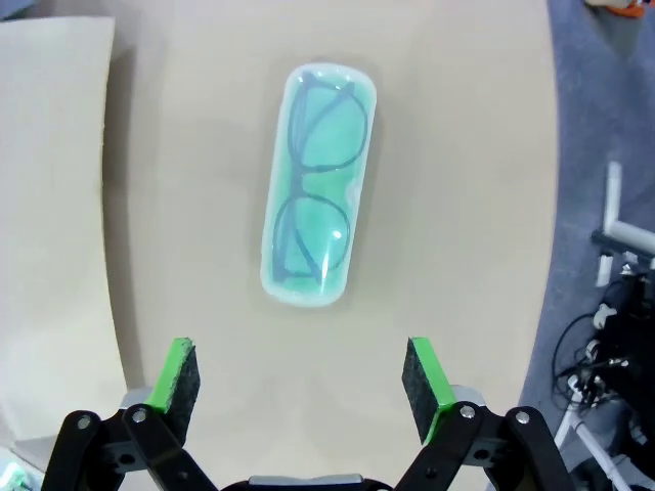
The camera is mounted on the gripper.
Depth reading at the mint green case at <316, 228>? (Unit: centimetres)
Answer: The camera is separated from the mint green case at <316, 228> by 24.2 cm.
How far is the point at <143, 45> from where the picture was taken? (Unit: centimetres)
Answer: From where the picture was taken, the point at <143, 45> is about 23.0 cm away.
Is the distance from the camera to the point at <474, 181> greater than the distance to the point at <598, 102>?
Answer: Nope
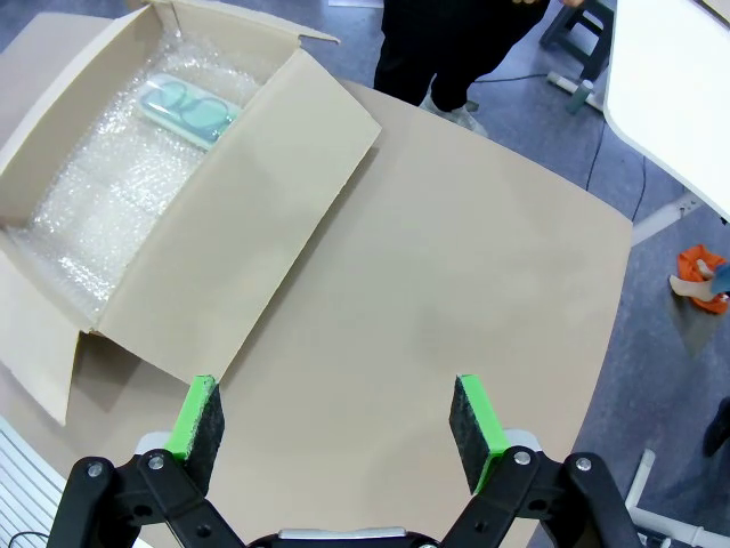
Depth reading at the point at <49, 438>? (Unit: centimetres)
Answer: The camera is separated from the point at <49, 438> by 35.8 cm.
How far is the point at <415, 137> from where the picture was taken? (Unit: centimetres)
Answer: From where the picture was taken, the point at <415, 137> is about 46.9 cm away.
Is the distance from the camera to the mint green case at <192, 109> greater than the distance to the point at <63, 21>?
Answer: Nope
